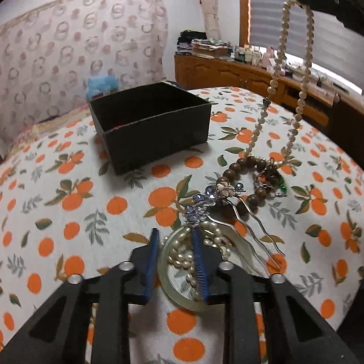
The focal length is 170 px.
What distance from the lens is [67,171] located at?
0.625 ft

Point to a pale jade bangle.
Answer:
(167, 280)

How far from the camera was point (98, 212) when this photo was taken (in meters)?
0.150

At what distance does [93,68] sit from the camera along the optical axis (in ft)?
4.728

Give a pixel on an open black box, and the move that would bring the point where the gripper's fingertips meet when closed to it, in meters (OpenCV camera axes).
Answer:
(149,123), offset (-0.028, -0.099, 0.032)

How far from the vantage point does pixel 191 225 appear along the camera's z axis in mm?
139

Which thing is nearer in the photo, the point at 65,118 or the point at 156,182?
the point at 156,182

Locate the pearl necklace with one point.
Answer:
[280,56]

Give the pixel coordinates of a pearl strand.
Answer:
(185,266)

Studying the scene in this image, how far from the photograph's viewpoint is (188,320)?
91 millimetres

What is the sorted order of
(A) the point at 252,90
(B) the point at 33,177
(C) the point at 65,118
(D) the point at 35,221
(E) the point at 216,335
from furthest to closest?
(A) the point at 252,90, (C) the point at 65,118, (B) the point at 33,177, (D) the point at 35,221, (E) the point at 216,335

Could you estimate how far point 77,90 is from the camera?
1479 millimetres

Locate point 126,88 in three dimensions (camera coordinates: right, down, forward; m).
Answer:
(-0.656, -1.143, 1.791)

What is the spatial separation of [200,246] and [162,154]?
130 millimetres

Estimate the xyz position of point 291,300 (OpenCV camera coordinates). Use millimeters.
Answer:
(46, 48, 48)

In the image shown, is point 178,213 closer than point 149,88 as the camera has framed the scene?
Yes

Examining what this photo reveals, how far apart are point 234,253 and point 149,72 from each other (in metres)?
2.227

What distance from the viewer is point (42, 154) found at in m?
0.220

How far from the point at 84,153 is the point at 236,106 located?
0.300m

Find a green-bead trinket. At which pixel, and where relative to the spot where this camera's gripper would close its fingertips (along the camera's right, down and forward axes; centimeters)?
(281,186), offset (12.1, -3.7, 4.8)

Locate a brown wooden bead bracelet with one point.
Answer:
(247, 174)

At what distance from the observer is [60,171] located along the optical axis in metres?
0.190

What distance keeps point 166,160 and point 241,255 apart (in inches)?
5.22
